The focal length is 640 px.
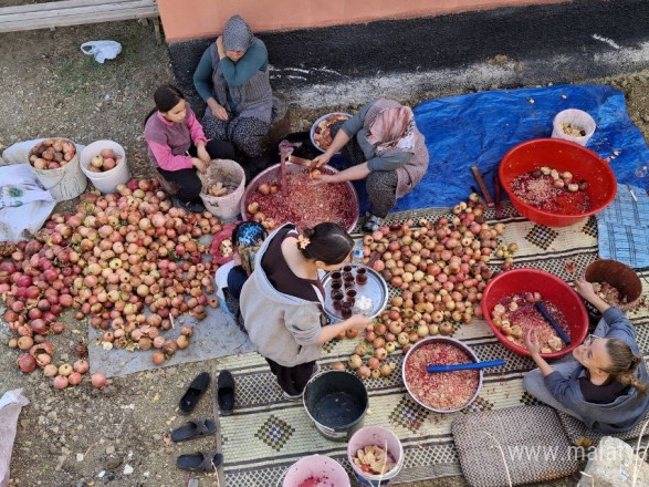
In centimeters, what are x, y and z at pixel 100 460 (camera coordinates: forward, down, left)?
(379, 129, 133)

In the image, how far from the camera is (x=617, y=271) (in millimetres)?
4319

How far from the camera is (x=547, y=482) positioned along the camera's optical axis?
12.1 feet

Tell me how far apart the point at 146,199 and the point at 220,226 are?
2.04ft

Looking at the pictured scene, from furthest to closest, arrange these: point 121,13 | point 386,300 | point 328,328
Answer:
1. point 121,13
2. point 386,300
3. point 328,328

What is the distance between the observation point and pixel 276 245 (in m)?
3.13

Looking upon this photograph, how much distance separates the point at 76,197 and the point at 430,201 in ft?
8.99

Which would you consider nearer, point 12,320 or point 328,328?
point 328,328

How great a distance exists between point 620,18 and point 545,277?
101 inches

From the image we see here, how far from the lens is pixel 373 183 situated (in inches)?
179

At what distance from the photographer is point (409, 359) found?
4104mm

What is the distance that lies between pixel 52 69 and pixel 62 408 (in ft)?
11.0

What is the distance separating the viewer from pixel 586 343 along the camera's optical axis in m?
3.58

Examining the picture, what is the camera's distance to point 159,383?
161 inches

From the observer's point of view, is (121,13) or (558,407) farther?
(121,13)

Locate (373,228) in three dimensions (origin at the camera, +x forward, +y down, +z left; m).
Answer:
(4.72, -0.11, -0.36)

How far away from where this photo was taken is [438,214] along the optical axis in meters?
4.88

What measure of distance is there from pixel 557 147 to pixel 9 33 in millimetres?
5168

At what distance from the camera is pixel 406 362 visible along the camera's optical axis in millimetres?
4065

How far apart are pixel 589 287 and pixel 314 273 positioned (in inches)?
78.7

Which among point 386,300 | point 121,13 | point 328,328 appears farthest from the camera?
point 121,13

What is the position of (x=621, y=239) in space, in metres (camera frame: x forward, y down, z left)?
(4.67, -0.03, -2.14)

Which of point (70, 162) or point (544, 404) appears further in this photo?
point (70, 162)
